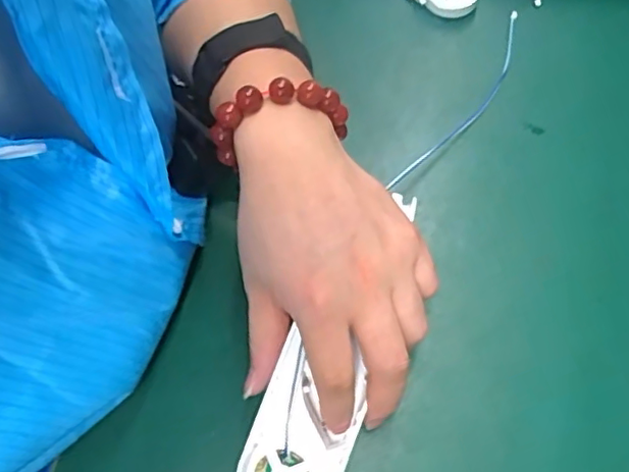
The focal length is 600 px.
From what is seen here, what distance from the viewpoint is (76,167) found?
307 millimetres

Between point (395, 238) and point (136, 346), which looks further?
point (136, 346)

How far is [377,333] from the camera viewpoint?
0.975 ft

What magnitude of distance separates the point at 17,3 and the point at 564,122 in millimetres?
336

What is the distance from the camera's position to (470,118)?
0.411 meters

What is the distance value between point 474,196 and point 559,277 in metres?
0.076

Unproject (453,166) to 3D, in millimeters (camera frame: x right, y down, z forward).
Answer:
(95, -47, 401)

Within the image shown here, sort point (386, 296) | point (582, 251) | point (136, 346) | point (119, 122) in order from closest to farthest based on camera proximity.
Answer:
point (119, 122) → point (386, 296) → point (136, 346) → point (582, 251)

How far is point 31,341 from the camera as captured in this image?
0.301 meters

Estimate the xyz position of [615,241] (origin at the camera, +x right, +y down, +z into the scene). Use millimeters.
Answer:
(199, 4, 380)

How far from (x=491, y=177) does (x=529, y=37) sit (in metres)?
0.119

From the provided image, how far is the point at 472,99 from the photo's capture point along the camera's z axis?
16.46 inches

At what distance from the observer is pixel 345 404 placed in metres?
0.314

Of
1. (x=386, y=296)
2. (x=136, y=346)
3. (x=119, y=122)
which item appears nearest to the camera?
(x=119, y=122)

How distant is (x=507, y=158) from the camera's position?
0.403 m

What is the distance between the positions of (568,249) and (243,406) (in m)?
0.228

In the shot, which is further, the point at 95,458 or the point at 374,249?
the point at 95,458

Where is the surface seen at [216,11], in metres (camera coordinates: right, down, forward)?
(-0.058, -0.137, 0.367)

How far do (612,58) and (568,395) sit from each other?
249 mm

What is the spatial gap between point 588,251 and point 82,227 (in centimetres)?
30.2

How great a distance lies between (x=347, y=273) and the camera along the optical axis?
11.51 inches

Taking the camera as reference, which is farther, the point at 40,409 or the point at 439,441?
the point at 439,441

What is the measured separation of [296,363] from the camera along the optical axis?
0.327m
